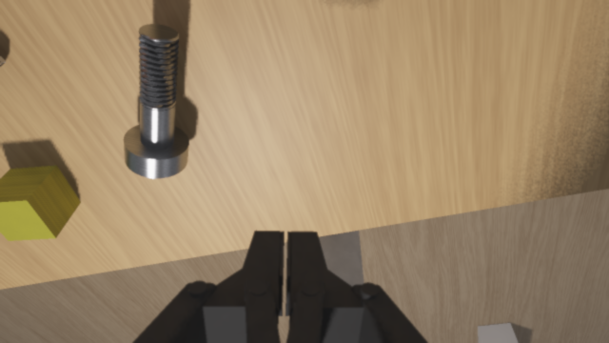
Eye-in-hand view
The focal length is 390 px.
the block near [35, 203] left-right offset relative to the gripper	14 cm to the left
sideways offset of the bolt near [157, 109] from fingertips	6 cm to the left
lateral and vertical gripper move to the spot at pixel [546, 71]	12 cm to the right / 4 cm up
L/R offset from the fingertips to the spot at pixel [341, 104]	3 cm to the right
the spot at pixel [256, 139] left-right relation to gripper	left
